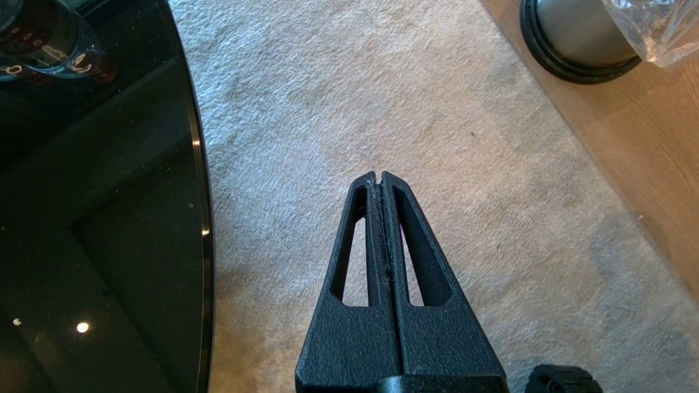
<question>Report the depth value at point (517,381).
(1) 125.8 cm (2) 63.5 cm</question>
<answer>2</answer>
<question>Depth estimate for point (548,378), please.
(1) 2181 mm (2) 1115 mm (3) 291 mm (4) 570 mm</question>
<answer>4</answer>
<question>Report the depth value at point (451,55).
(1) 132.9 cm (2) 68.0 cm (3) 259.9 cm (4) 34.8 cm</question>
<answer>2</answer>
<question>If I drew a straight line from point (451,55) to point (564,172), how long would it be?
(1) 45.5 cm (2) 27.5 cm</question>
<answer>2</answer>
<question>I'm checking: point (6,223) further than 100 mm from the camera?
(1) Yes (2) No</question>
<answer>1</answer>
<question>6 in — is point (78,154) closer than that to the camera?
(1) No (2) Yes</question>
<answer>1</answer>
